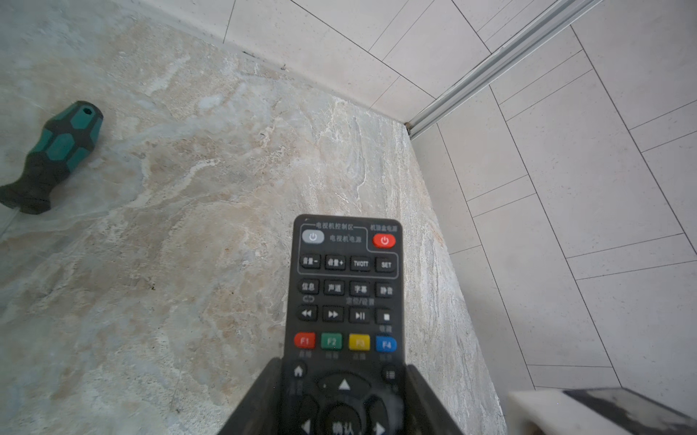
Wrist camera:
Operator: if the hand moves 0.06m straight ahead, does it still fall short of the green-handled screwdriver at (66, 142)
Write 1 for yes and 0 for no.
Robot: 1
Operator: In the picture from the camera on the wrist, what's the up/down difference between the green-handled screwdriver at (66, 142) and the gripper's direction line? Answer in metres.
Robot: Shift 0.064m up to line up.
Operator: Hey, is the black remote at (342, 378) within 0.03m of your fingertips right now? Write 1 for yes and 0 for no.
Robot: 1
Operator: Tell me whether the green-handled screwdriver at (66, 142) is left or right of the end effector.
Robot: Left!
